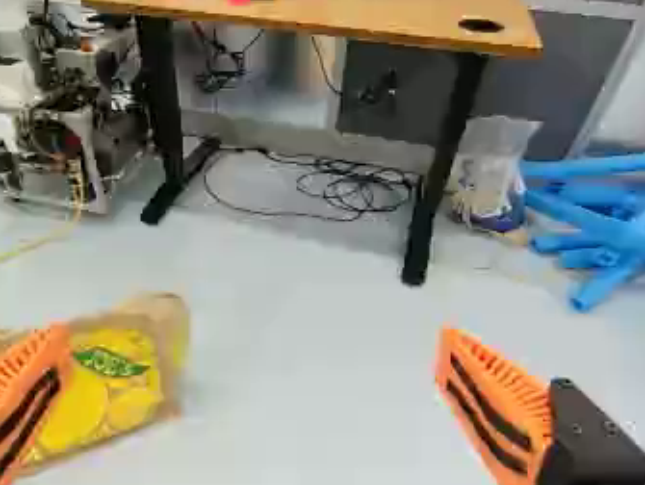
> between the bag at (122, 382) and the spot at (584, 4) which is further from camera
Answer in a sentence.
Of the bag at (122, 382) and the spot at (584, 4), the one sitting further away is the spot at (584, 4).
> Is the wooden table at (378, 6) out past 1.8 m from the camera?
No
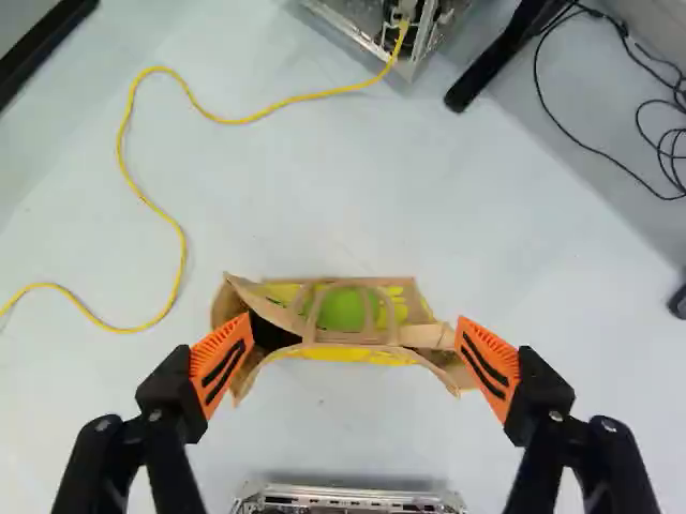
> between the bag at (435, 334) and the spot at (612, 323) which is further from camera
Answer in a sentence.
Of the bag at (435, 334) and the spot at (612, 323), the one sitting further away is the spot at (612, 323).
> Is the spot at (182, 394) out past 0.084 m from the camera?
Yes
